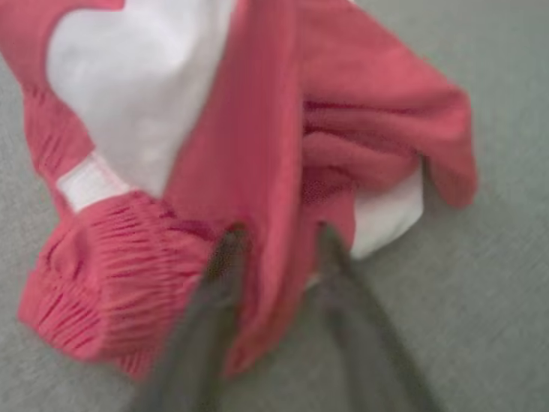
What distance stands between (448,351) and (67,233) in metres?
0.14

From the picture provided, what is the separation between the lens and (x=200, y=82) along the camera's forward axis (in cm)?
8.3

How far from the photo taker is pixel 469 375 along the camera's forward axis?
12.8 cm

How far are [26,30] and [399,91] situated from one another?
0.11m

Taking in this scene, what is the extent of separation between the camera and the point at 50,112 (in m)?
0.11

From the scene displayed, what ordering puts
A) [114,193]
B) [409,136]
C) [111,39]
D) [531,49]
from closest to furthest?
[111,39]
[114,193]
[409,136]
[531,49]

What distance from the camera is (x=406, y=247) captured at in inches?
5.89

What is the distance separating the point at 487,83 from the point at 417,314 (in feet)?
0.49

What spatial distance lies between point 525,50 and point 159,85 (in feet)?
0.82

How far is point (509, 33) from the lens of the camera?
0.24 metres

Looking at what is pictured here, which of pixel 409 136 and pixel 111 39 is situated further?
pixel 409 136

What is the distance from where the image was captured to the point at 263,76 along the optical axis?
89 mm

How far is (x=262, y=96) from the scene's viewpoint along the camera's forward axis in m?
0.09

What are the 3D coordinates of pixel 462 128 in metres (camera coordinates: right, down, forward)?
(0.066, -0.027, 0.127)

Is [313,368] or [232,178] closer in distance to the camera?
[232,178]

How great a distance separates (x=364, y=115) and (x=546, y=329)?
0.11 metres

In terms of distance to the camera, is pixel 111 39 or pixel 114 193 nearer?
pixel 111 39

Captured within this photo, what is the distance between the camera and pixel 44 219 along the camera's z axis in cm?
14.8

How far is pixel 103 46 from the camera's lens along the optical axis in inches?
3.28

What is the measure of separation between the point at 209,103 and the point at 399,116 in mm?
71

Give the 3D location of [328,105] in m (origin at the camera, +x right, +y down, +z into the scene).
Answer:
(0.018, -0.034, 0.122)

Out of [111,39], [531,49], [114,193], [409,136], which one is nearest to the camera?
[111,39]

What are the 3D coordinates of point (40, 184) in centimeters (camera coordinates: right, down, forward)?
(-10.1, -0.9, 15.7)
